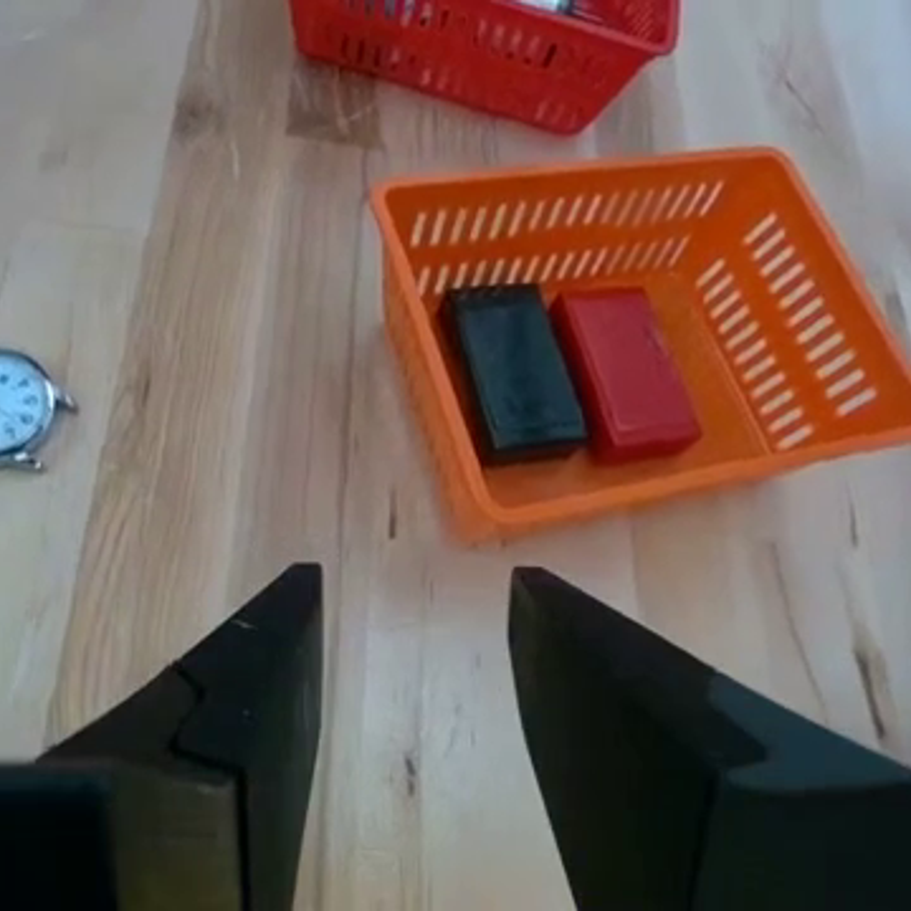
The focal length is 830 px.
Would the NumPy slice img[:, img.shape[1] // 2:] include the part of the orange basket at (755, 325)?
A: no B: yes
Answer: B
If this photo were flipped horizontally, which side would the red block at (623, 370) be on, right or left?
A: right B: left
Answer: B
